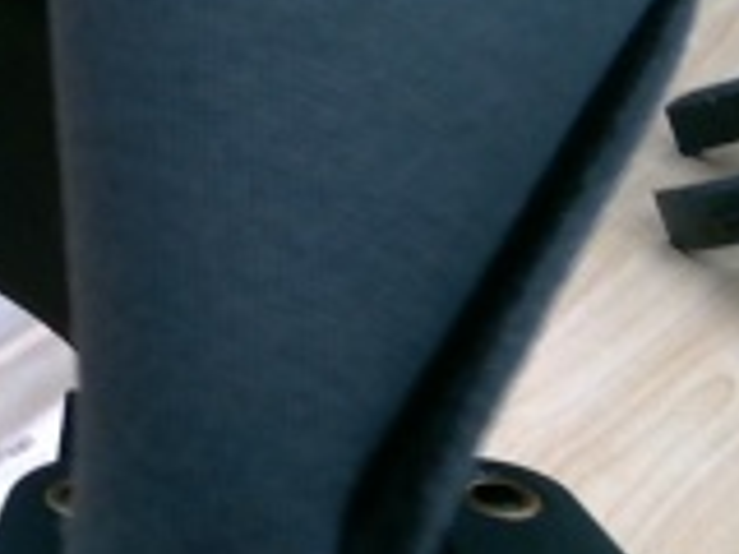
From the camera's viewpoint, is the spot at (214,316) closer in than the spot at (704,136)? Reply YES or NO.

YES

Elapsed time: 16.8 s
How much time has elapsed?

16.8 s

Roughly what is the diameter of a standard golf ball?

About 4.3 cm

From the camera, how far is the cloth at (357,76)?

0.056 metres

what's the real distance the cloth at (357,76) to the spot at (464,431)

0.024 metres

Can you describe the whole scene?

A blurry close-up of a dark blue-grey, fabric-like object takes up most of the view, with a dark diagonal crease or shadow along its right side. Behind it is a light wood-grain surface, with black prongs reaching in from the right. Dark parts with brass-coloured rings around holes show along the bottom.

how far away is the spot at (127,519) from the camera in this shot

0.061 metres

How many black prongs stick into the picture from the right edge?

Two

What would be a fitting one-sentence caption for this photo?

A dark blue-grey, fabric-like object fills the view in front of a pale wood-grain surface.

